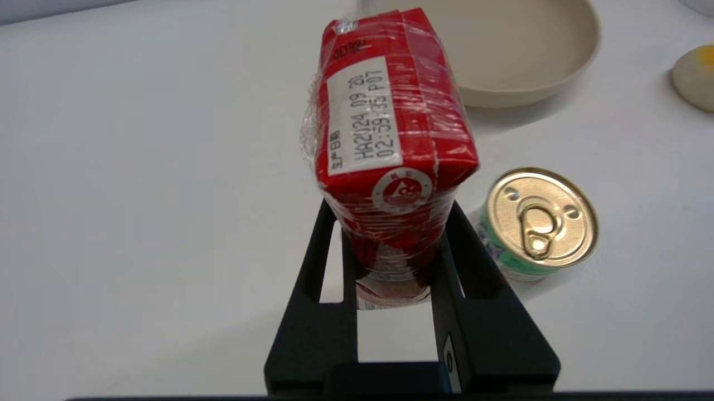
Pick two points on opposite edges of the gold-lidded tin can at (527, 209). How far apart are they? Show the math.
Real size ≈ 6.5 cm
Edges: (505, 173), (564, 267)
Size in the image = √((564 - 505)² + (267 - 173)²) = 111 px
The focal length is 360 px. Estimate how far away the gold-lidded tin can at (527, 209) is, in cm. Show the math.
Depth = focal length × real size / size in the image = 360 × 6.5 / 111 = 21.1 cm
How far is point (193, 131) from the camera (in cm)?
27.4
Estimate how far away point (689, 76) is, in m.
0.313
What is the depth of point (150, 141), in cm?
26.8
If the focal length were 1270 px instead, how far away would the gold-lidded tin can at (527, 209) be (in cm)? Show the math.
Depth = focal length × real size / size in the image = 1270 × 6.5 / 111 = 74.4 cm
